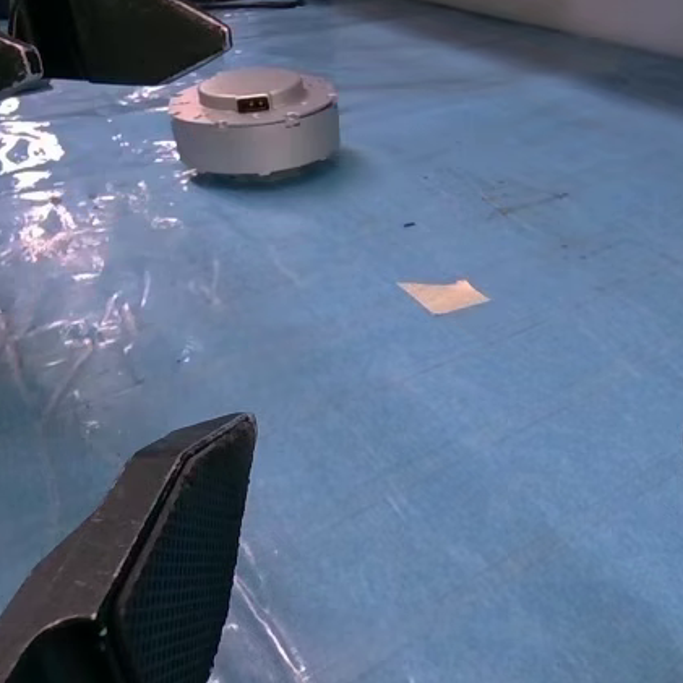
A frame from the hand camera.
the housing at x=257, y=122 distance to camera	12.5 in
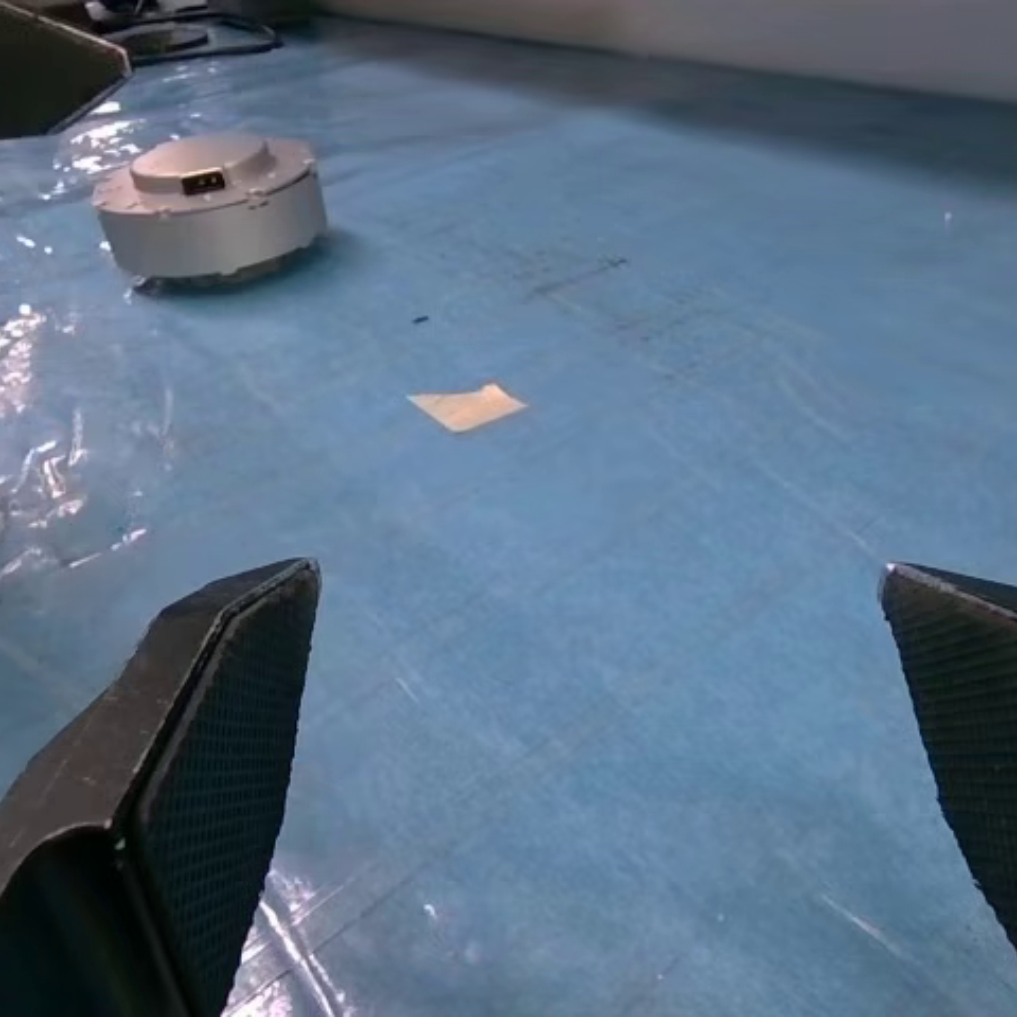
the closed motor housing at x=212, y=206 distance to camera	12.4 in
